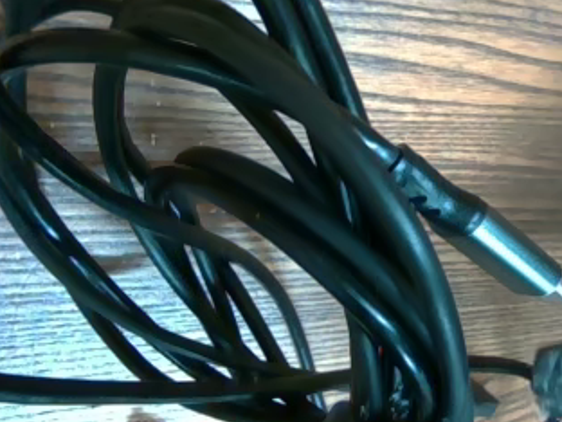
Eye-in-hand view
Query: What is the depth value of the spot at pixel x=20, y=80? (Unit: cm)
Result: The spot at pixel x=20, y=80 sits about 15.2cm away.
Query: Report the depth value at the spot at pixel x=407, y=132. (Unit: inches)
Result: Looks like 7.4in.
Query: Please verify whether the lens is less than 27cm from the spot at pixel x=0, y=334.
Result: Yes
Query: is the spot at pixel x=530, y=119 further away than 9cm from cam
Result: Yes
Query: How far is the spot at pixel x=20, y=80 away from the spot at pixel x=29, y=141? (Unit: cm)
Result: About 1.6cm.
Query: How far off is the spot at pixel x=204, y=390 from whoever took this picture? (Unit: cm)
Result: 15.6cm or so.
